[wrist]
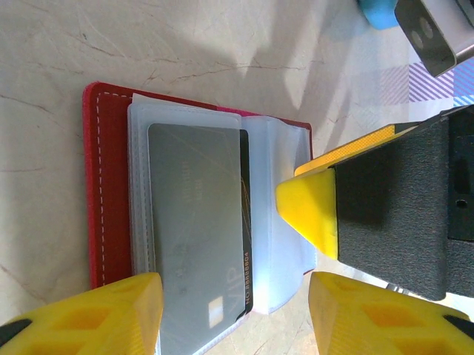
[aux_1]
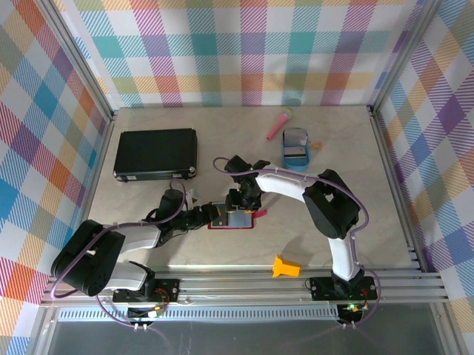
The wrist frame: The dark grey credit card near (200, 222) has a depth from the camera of 0.110 metres.
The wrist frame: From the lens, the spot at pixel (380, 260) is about 0.101 metres away.
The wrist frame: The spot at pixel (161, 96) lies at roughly 0.109 metres from the camera.
